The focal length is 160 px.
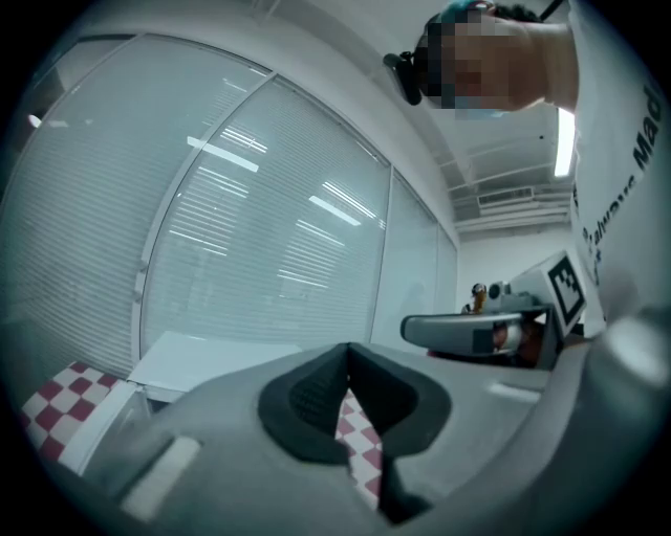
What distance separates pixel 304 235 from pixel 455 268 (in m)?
2.933

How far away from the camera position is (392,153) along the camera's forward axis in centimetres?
133.6

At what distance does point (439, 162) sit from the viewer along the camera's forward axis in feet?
7.197

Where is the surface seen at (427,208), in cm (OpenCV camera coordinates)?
(110.2, -71.9, 175.8)

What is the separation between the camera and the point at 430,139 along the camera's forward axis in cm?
188.5

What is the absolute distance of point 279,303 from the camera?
2.101 feet

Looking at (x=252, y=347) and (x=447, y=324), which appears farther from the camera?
(x=252, y=347)

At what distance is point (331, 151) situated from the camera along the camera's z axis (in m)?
0.863

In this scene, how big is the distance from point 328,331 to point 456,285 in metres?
2.909

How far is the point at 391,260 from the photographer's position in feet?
3.917

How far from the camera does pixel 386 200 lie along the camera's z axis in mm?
1193

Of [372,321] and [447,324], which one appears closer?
[447,324]

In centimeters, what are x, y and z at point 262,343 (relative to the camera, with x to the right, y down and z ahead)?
(-31.1, 31.8, 57.2)

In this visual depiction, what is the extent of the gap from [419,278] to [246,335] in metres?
1.545

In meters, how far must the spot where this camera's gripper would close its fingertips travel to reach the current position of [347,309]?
0.799

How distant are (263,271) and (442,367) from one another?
65.2 cm

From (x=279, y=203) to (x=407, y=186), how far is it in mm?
1389

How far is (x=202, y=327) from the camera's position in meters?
0.444

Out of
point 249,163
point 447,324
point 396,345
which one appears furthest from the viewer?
point 396,345

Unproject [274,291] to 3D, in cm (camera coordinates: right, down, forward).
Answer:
(-27.0, 10.6, 62.9)

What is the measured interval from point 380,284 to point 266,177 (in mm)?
932

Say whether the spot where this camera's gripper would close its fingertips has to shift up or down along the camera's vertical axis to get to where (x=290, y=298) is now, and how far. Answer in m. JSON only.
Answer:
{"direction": "down", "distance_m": 0.091}

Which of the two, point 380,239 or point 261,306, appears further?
point 380,239

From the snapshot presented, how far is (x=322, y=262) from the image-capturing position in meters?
0.793

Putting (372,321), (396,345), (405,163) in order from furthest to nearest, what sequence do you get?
(405,163), (396,345), (372,321)

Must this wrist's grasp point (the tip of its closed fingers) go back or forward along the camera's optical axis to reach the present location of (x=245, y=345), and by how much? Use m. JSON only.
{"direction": "forward", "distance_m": 0.390}

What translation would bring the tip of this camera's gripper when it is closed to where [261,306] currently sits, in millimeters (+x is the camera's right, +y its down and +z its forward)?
(-319, 108, 481)
